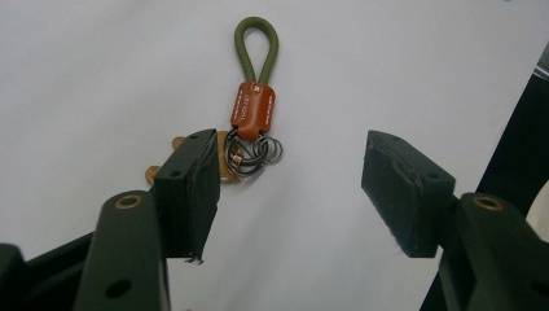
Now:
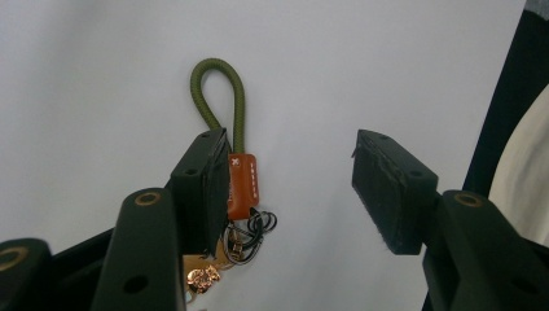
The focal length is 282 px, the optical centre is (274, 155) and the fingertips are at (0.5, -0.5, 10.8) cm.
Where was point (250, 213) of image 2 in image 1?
[258, 134]
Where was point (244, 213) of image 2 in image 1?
[253, 132]
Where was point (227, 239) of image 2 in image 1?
[228, 149]
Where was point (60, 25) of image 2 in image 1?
out of view
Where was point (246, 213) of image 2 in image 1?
[255, 133]
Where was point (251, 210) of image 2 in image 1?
[260, 132]
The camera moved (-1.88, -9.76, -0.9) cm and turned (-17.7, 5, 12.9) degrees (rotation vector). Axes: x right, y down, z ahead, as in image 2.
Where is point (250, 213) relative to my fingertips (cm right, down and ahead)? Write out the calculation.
In image 1: (258, 134)
Lens distortion: small
Without the rotation = (258, 134) rotated by (17.7, -5, -12.9) degrees = (216, 49)
Shift in y = 49 - 213 = -164 px
Pixels from centre = 49 - 155 = -106 px
Depth = (focal length * move down - pixels from centre * move ahead) / shift = (282 * (-9.76) - (-106) * (-0.9)) / (-164) = (-2752.32 - 95.4) / (-164) = -2847.72 / (-164) = 17.4 cm
Right of the camera = (x - centre x) * depth / focal length = (250 - 274) * 17.4 / 282 = -1.5 cm
Down from the camera = (y - centre y) * depth / focal length = (213 - 155) * 17.4 / 282 = 3.6 cm
Offset = (right, down, depth) - fingertips = (-1.5, 3.6, 17.4) - (0.5, -0.5, 10.8) = (-2.0, 4.1, 6.6) cm
Between the fingers? no
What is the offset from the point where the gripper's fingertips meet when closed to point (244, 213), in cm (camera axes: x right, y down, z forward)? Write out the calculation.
In image 1: (253, 132)
Lens distortion: small
Without the rotation = (253, 132) rotated by (17.7, -5, -12.9) degrees = (210, 48)
Shift in y = 48 - 213 = -165 px
Pixels from centre = 48 - 155 = -107 px
Depth = (focal length * move down - pixels from centre * move ahead) / shift = (282 * (-9.76) - (-107) * (-0.9)) / (-165) = (-2752.32 - 96.3) / (-165) = -2848.62 / (-165) = 17.3 cm
Right of the camera = (x - centre x) * depth / focal length = (244 - 274) * 17.3 / 282 = -1.8 cm
Down from the camera = (y - centre y) * depth / focal length = (213 - 155) * 17.3 / 282 = 3.6 cm
Offset = (right, down, depth) - fingertips = (-1.8, 3.6, 17.3) - (0.5, -0.5, 10.8) = (-2.3, 4.1, 6.5) cm
Between the fingers? no
